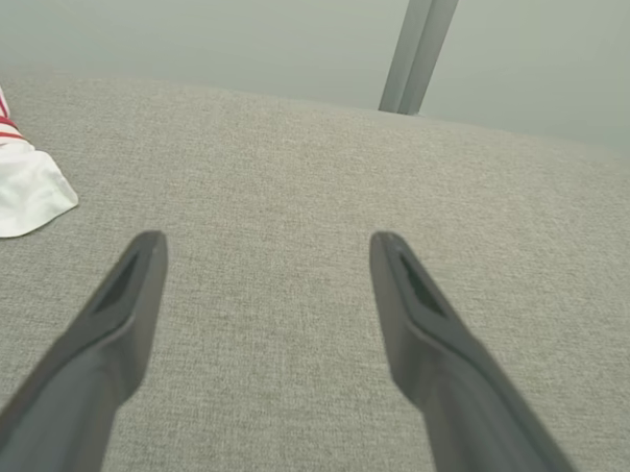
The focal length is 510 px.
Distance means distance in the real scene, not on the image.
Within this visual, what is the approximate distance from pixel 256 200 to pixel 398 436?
0.507 feet

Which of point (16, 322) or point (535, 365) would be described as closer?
point (16, 322)

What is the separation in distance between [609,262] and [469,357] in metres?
0.29

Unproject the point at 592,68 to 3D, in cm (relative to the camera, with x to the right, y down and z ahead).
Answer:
(41.6, -25.3, 80.2)

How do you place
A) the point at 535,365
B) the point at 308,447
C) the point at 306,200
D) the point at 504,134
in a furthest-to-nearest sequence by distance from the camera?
the point at 504,134, the point at 306,200, the point at 535,365, the point at 308,447

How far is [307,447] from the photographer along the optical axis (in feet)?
0.65

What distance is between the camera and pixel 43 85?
365 mm

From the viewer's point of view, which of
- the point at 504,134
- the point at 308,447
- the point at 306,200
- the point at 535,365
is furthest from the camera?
the point at 504,134

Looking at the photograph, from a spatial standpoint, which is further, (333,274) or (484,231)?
(484,231)

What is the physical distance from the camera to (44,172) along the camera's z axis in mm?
253

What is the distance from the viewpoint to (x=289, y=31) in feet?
2.28

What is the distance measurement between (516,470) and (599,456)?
189 millimetres

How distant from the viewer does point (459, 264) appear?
0.971 ft

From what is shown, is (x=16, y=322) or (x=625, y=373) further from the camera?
(x=625, y=373)

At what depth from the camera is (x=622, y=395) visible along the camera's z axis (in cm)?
25.0

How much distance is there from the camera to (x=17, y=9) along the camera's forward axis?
2.020ft

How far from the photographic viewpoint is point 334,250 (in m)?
0.28

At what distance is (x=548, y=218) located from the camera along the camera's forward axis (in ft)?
1.16

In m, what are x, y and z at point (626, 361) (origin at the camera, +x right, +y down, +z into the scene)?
(0.152, 0.061, 0.267)

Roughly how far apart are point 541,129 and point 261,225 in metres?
0.72

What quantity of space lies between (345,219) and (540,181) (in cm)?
17.8

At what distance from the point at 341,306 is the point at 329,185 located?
104 millimetres

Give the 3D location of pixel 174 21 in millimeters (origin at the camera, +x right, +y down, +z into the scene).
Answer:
(-189, -291, 660)
